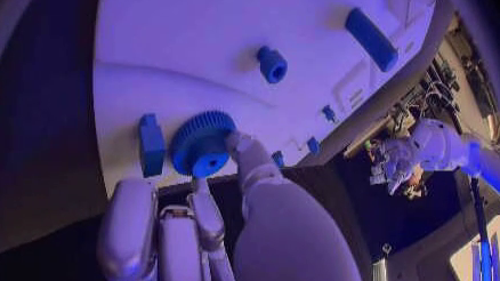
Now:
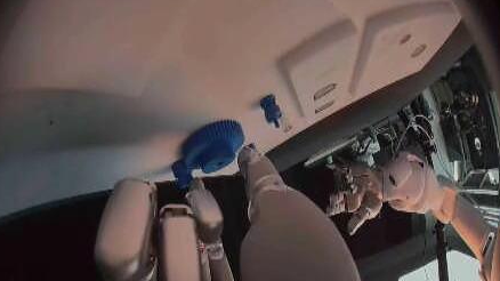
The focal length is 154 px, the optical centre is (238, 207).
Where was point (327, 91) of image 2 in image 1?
[357, 94]
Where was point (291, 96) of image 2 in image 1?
[338, 102]
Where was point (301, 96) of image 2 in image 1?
[344, 101]
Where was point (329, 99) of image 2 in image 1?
[359, 98]
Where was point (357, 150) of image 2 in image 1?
[393, 127]
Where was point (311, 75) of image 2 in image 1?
[348, 90]
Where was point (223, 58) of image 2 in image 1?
[313, 93]
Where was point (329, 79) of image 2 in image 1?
[358, 87]
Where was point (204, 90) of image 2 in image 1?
[303, 108]
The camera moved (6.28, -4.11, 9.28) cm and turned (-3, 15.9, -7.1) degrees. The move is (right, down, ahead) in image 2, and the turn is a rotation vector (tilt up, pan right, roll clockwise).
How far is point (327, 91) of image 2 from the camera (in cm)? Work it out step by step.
Match in image 1: (357, 94)
Lens distortion: too large to triangulate
Depth by eye ≈ 11.3 cm
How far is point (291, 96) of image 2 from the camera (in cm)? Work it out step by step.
Match in image 1: (338, 102)
Lens distortion: too large to triangulate
Depth by eye ≈ 11.9 cm
